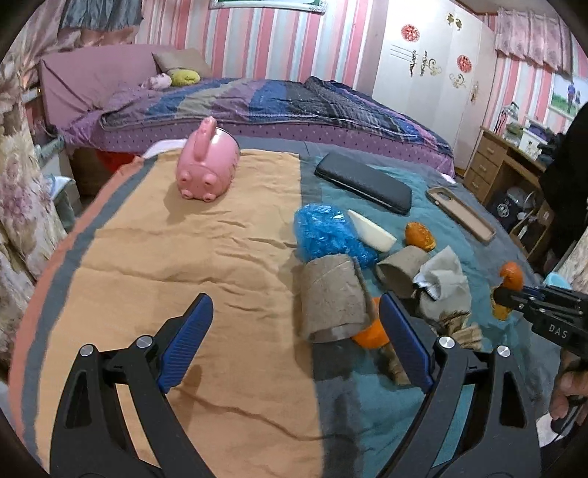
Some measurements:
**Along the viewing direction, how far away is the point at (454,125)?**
190.5 cm.

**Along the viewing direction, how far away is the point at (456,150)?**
208.8 cm.

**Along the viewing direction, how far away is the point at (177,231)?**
21.1 cm.

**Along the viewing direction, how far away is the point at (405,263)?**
19.1 cm.

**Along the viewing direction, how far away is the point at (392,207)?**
30.2 cm.

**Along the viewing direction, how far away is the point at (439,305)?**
15.3 cm.

